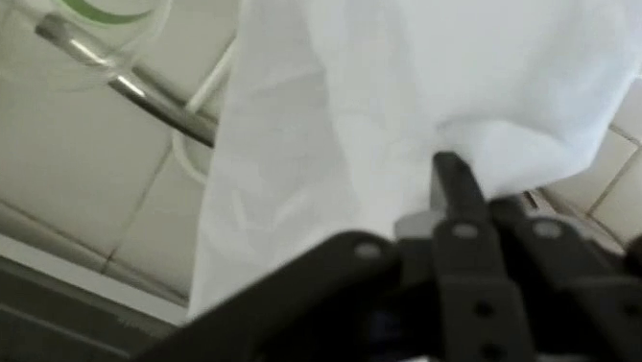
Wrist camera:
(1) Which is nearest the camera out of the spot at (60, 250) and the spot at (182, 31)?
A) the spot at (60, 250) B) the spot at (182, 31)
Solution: B
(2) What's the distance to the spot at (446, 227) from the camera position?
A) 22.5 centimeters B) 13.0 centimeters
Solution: B
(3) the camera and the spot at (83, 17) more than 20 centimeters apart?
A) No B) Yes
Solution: B
